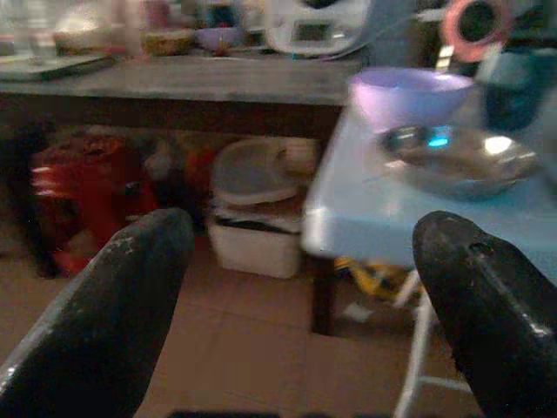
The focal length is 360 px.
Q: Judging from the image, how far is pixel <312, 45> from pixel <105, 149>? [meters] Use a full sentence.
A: A string stretched from pixel <312, 45> to pixel <105, 149> would measure 0.662 metres.
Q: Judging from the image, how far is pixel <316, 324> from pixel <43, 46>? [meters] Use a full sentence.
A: A string stretched from pixel <316, 324> to pixel <43, 46> would measure 1.027 metres.
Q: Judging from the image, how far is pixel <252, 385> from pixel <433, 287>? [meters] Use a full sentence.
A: A string stretched from pixel <252, 385> to pixel <433, 287> would measure 0.924 metres.
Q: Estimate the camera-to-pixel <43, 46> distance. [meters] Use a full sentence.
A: The distance from the camera to pixel <43, 46> is 0.903 metres.
